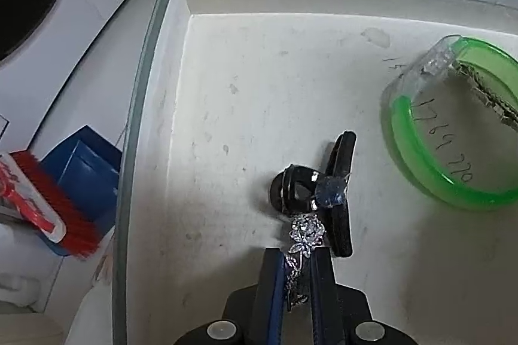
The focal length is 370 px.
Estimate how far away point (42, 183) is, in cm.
60.0
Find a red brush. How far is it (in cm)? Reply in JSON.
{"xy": [30, 188], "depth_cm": 54.3}
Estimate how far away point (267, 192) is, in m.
0.140
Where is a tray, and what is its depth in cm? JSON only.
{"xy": [266, 56], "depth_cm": 15.8}
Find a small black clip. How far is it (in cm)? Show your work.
Pixel: (299, 191)
Endpoints: (269, 191), (345, 194)
Size in pixels = √((345 - 269)² + (194 - 191)²) = 76 px
Physical size ≈ 2.7 cm
Depth = focal length × physical size / size in pixels = 370 × 2.7 / 76 = 13.1 cm
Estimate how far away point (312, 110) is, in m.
0.151
